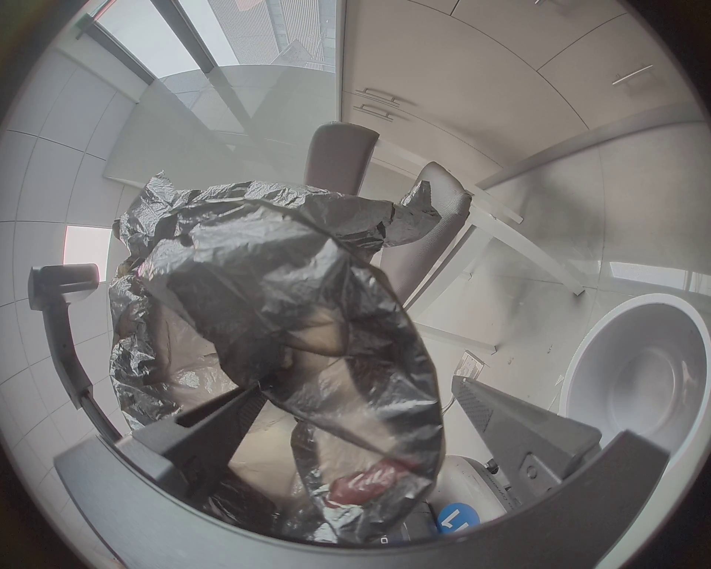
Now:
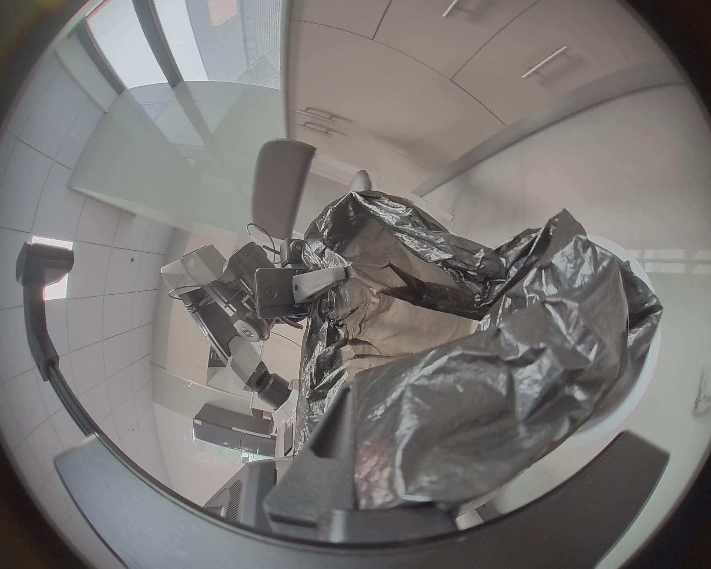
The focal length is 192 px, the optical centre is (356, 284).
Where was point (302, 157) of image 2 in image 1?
[364, 144]
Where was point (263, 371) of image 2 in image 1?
hidden
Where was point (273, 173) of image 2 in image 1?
[329, 161]
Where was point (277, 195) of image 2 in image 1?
[333, 185]
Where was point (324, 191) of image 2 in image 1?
[382, 183]
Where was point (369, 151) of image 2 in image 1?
[432, 138]
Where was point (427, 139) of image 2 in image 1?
[502, 130]
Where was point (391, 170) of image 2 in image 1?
[455, 161]
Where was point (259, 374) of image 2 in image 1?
hidden
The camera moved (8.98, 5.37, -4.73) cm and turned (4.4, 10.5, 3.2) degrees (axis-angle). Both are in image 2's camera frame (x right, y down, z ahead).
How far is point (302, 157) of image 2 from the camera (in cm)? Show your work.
In image 1: (364, 144)
Lens distortion: too large to triangulate
Estimated depth ≈ 56.8 cm
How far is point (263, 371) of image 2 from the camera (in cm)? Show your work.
In image 1: hidden, so can't triangulate
Estimated depth ≈ 44.4 cm
